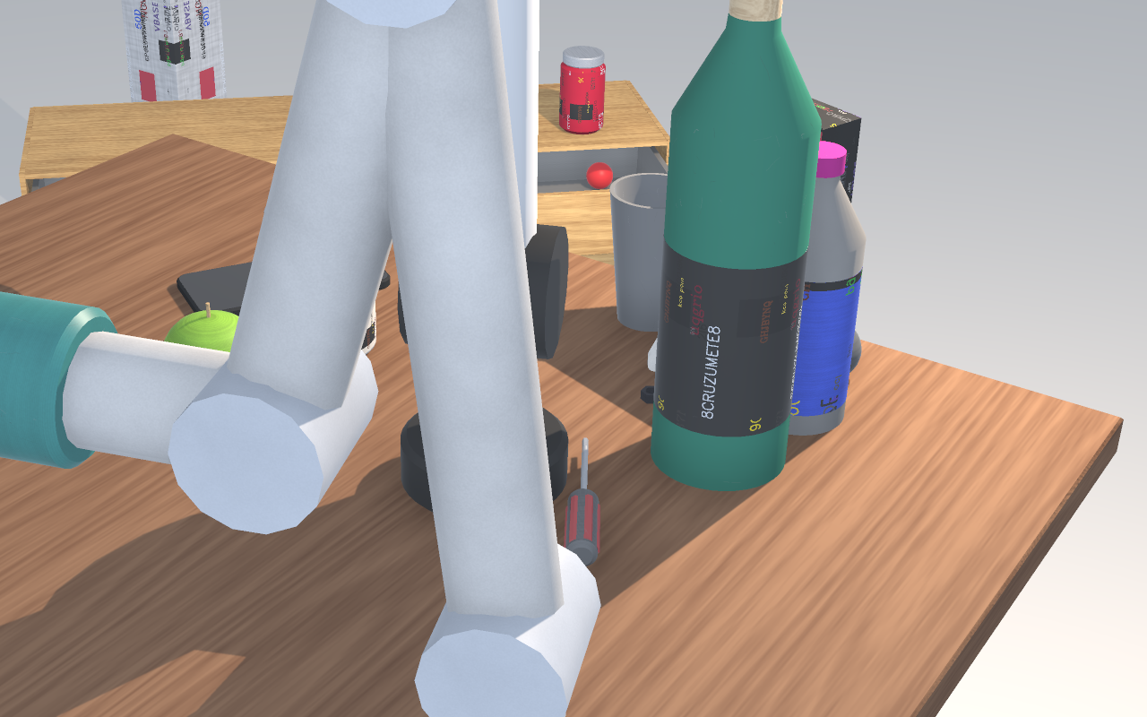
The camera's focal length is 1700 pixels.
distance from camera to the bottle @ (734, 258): 992 millimeters
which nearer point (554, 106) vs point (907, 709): point (907, 709)
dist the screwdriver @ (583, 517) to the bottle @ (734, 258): 176 millimeters
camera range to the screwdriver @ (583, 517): 1004 millimeters
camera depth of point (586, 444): 1090 millimeters
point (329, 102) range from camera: 510 millimeters
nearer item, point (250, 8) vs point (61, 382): point (61, 382)
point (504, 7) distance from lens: 886 millimeters
